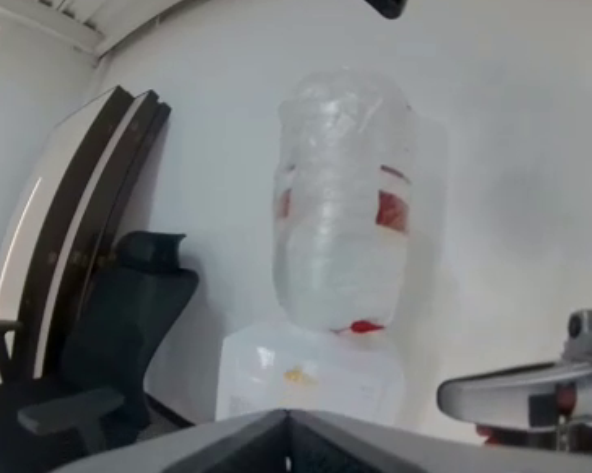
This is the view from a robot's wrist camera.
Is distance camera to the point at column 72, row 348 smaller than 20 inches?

no

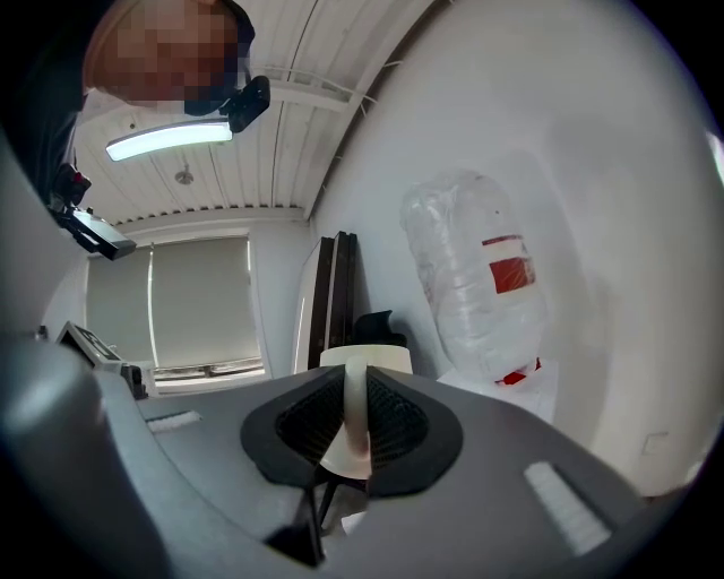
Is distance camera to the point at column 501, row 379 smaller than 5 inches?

no

